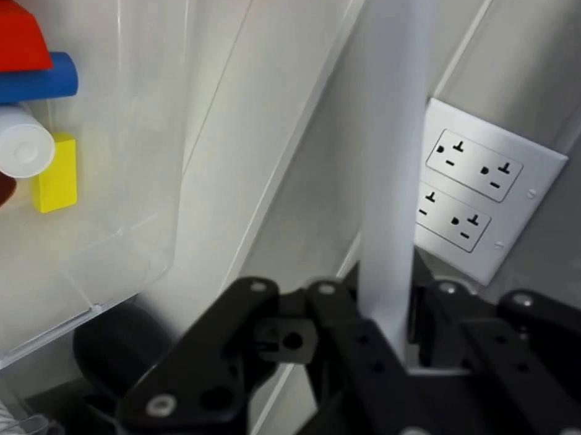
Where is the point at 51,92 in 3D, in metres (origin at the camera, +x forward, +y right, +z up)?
(0.306, -0.159, 0.084)

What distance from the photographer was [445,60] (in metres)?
0.377

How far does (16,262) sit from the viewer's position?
38.7cm

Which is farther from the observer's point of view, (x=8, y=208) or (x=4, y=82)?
(x=8, y=208)

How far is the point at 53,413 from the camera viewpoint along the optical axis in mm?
490

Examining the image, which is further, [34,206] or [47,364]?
[47,364]

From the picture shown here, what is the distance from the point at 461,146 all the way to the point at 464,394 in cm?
31.5

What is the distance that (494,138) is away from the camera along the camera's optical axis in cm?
35.7

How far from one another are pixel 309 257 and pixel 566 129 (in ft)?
0.810

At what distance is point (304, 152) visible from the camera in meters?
0.449

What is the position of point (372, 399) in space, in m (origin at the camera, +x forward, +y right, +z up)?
(0.078, 0.014, -0.031)

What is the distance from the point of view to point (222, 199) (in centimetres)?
48.7

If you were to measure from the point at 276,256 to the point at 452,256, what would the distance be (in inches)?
7.04

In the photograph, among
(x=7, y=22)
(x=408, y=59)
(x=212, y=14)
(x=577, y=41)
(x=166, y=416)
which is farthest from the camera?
(x=212, y=14)

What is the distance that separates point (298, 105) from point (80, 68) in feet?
0.625

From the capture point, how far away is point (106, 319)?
1.614 ft

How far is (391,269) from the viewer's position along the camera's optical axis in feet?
0.418

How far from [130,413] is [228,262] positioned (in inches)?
16.24

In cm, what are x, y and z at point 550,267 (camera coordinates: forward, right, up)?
(35.3, 20.5, -3.9)

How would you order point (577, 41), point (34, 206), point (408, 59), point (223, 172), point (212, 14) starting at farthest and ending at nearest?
point (223, 172) → point (212, 14) → point (34, 206) → point (577, 41) → point (408, 59)

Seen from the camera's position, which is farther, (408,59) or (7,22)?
(7,22)

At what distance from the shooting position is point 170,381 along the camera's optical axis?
91 millimetres

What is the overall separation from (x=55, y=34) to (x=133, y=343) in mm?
303
